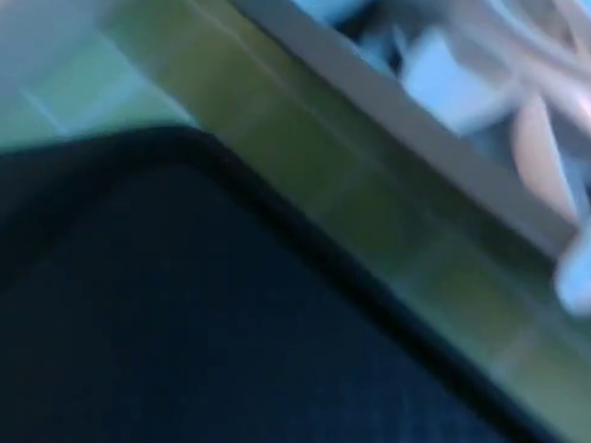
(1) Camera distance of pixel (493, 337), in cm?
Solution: 41.7 cm.
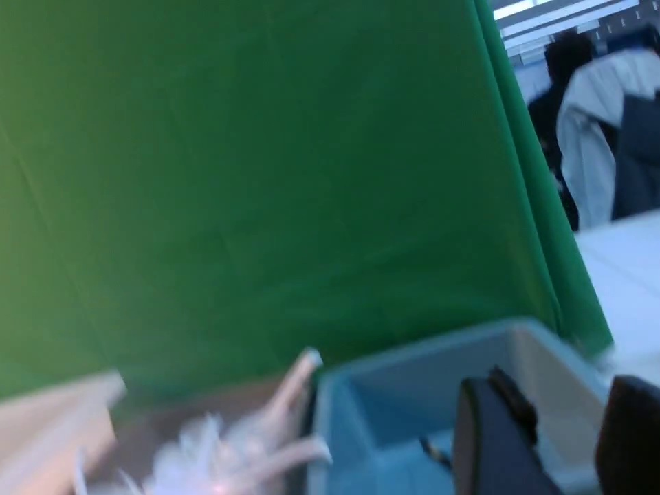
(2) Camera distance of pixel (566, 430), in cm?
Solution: 54.1 cm.
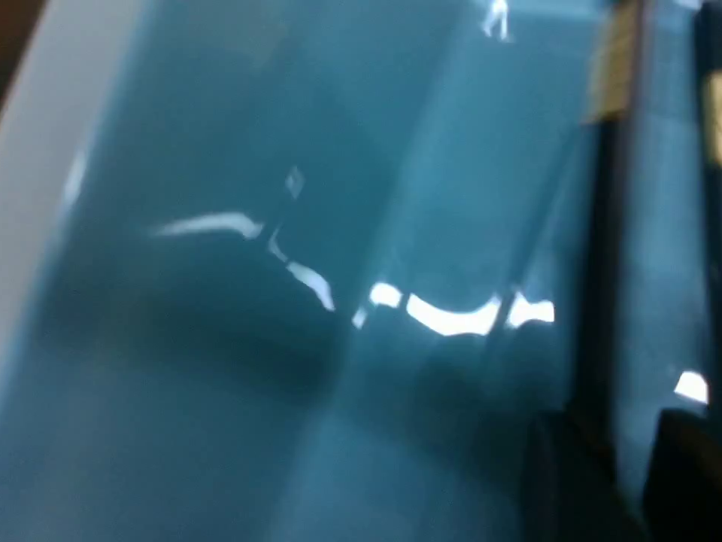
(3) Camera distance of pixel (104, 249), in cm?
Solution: 10.9 cm.
